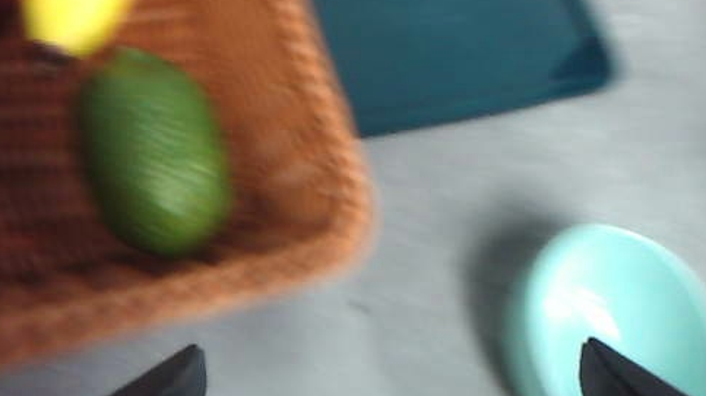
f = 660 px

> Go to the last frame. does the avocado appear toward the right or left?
left
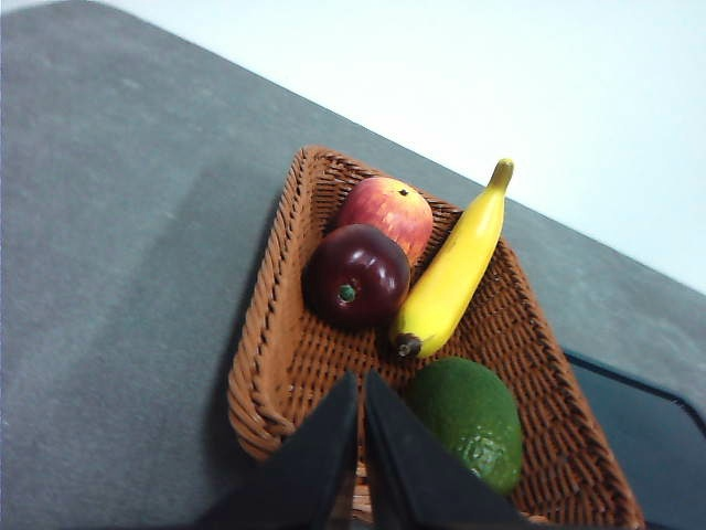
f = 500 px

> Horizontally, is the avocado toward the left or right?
right
